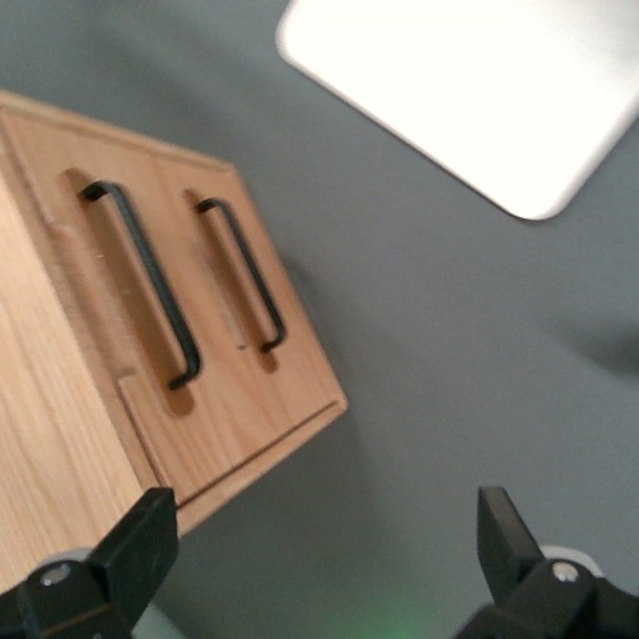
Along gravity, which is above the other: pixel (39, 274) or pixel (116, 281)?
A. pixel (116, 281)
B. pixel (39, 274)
B
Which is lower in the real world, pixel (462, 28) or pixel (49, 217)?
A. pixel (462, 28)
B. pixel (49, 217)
A
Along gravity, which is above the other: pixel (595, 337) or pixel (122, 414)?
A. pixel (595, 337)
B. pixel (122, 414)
B
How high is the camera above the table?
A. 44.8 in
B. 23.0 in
B
